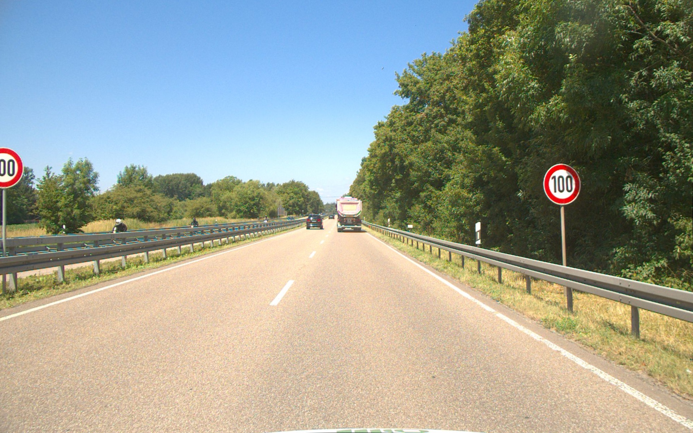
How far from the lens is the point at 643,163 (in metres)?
13.0

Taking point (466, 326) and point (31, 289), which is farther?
point (31, 289)

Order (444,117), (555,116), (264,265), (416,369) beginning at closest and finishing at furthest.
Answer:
1. (416,369)
2. (555,116)
3. (264,265)
4. (444,117)

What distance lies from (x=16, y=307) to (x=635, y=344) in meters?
9.17

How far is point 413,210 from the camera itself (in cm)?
4429

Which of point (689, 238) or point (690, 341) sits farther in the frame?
point (689, 238)

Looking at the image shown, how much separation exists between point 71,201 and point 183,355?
44895 mm

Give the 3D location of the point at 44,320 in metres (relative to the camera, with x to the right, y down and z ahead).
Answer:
(-4.42, 1.47, 8.38)

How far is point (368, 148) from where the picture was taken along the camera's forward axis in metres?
76.2

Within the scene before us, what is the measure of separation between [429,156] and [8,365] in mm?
32714

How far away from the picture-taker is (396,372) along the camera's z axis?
18.9 feet

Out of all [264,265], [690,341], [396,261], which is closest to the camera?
[690,341]

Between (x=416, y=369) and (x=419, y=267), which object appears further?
(x=419, y=267)

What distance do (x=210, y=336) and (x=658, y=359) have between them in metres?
5.11

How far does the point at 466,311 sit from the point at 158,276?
26.9 ft

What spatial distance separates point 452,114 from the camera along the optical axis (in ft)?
126

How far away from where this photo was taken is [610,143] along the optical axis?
11334mm

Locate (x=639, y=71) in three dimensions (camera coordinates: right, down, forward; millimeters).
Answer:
(5226, -2449, 10596)

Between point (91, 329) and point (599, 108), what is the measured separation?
10621 mm

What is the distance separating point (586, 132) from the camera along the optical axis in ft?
37.6

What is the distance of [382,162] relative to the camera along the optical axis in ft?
164

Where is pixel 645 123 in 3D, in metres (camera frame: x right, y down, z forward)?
(5.28, -1.53, 10.48)

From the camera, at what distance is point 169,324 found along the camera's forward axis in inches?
318
